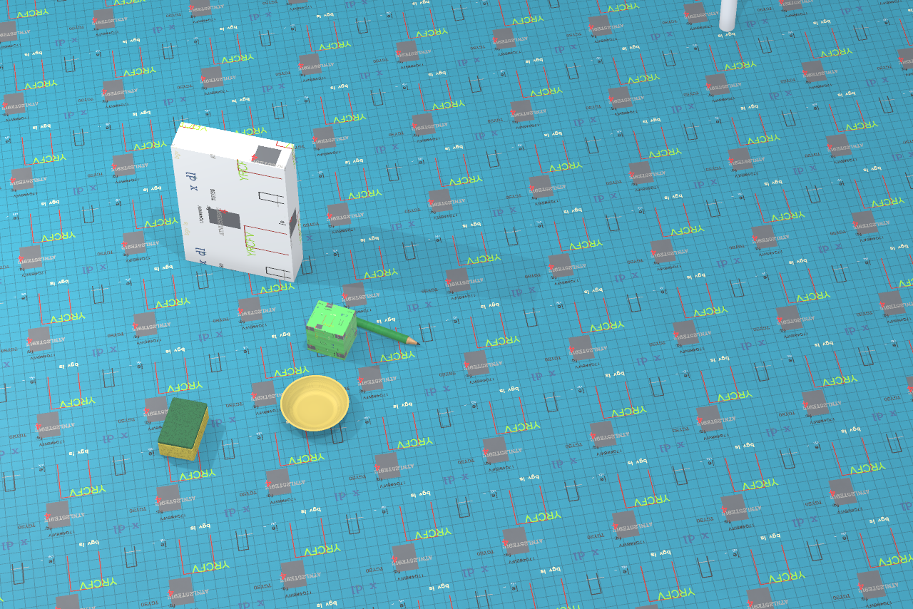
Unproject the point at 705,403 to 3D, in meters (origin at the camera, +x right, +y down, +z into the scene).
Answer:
(0.400, 0.159, 4.613)

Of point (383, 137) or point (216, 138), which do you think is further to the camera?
point (383, 137)

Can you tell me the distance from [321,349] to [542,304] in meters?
0.38

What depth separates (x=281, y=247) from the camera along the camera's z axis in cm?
470.1

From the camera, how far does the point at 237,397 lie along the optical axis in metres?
4.63

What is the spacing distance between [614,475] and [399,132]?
79.8 cm

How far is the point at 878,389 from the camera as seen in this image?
15.180 ft

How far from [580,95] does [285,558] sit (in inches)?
42.06

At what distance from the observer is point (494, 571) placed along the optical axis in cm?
442.2

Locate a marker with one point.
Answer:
[385,331]

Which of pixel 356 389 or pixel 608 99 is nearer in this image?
pixel 356 389

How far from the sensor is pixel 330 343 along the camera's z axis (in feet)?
15.24

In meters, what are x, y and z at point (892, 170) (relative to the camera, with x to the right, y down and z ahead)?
(0.747, -0.229, 4.907)

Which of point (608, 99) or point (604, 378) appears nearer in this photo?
point (604, 378)

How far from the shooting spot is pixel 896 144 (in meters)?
4.94

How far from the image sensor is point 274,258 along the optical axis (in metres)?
4.73

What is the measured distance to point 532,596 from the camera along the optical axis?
4394 mm

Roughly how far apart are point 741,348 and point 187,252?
93.3cm
